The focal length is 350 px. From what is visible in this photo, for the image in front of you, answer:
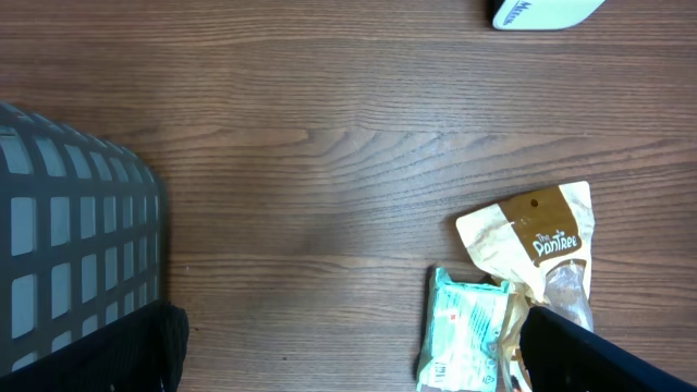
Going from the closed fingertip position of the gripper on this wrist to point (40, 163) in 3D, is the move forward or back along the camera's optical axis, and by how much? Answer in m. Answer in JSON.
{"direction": "forward", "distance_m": 0.073}

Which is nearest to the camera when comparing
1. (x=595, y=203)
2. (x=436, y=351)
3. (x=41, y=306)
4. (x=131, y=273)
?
(x=41, y=306)

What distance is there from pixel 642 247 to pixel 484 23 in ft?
0.921

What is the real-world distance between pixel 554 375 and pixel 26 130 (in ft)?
0.774

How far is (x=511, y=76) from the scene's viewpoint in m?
0.351

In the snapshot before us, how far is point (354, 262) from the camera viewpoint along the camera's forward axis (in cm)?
35.0

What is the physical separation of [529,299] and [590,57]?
25.0 cm

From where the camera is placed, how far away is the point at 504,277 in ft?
1.042

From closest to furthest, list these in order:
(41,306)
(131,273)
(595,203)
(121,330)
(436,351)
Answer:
(121,330) < (41,306) < (131,273) < (436,351) < (595,203)

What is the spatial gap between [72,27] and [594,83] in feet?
1.686

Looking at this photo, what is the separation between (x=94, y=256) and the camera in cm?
20.5

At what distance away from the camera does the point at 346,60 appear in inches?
13.55

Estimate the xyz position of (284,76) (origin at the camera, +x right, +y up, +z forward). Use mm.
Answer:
(-63, 116, 342)

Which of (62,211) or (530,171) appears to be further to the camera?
(530,171)

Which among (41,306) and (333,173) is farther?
(333,173)

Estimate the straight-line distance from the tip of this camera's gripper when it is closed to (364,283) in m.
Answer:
0.261

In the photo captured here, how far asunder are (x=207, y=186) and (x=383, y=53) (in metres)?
0.215

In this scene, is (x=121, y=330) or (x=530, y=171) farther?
(x=530, y=171)

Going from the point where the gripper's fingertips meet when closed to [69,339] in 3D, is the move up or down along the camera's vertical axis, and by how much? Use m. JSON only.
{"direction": "down", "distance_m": 0.041}

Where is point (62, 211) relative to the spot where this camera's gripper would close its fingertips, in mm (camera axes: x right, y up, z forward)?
(-146, 26, 83)

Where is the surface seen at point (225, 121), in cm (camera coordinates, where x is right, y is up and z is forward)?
(-12.0, 7.3, 34.1)

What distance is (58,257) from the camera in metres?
0.176

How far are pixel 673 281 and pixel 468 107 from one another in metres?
0.281

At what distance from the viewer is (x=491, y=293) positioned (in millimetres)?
320

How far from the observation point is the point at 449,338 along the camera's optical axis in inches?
13.02

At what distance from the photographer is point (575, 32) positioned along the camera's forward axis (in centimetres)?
35.2

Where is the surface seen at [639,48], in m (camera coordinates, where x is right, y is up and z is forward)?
(0.294, 0.150, 0.354)
